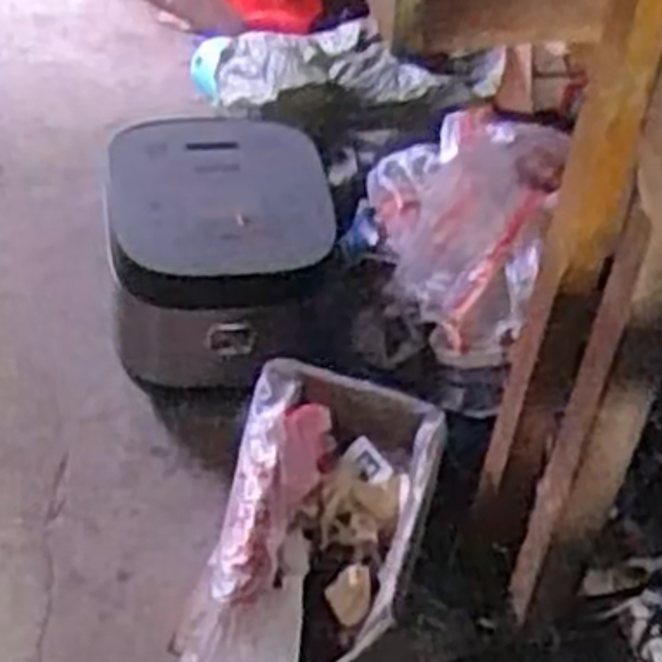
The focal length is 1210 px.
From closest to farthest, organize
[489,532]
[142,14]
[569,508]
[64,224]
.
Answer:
[569,508], [489,532], [64,224], [142,14]

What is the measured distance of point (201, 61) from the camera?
1771 millimetres

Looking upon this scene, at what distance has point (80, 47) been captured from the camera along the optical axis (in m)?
1.928

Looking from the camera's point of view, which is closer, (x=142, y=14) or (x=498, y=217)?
(x=498, y=217)

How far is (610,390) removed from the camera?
37.22 inches

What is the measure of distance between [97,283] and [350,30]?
0.482 meters

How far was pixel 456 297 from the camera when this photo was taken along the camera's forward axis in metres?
1.310

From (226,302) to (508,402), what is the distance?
31.2 centimetres

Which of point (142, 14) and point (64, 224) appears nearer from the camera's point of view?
point (64, 224)

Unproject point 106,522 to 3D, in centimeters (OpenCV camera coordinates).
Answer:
(-24.0, 20.5, 129.0)

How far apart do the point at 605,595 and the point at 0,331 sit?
0.760 metres

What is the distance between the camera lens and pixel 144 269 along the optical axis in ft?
4.213

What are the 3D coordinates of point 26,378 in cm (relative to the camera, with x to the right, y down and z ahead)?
(-35.2, 5.6, 137.8)

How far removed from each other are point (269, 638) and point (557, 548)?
265 mm

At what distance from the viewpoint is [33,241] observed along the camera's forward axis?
1.516 meters

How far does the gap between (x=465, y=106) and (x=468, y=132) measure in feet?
0.290

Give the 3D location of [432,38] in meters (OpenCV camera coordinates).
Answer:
(0.072, -0.209, 0.861)

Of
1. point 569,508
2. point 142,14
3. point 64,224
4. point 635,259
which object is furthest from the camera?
point 142,14

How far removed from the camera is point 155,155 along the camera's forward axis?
1.414 metres

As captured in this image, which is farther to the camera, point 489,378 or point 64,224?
point 64,224

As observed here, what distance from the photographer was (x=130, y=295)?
130.4cm

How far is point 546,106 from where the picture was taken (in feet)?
5.376

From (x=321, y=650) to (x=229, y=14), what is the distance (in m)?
1.069
